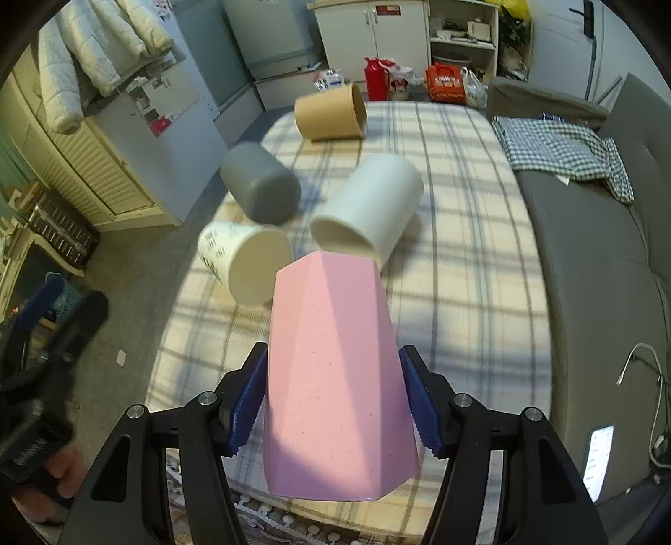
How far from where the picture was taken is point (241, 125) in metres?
1.491

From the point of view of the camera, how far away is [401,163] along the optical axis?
0.210 meters

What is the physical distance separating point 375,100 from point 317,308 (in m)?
1.662

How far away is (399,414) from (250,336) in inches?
6.94

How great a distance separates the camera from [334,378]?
3.29 inches

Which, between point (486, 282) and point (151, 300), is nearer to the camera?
point (486, 282)

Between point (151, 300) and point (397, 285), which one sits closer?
point (397, 285)

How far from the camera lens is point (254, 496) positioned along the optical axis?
0.510 feet

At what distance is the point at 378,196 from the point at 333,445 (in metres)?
0.174

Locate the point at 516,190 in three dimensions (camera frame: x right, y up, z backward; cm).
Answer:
(22.3, 11.2, -24.7)

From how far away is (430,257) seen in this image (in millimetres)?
231

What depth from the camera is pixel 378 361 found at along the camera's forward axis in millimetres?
90

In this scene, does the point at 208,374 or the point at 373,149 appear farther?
the point at 373,149

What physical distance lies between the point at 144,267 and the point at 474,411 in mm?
1466

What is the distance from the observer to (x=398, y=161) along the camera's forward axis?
210mm

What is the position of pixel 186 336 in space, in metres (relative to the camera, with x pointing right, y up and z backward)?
(-0.161, -0.059, -0.242)

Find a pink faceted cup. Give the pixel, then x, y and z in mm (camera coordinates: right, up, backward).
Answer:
[335, 377], at (0, -33, -84)

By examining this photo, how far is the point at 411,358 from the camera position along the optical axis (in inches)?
3.87
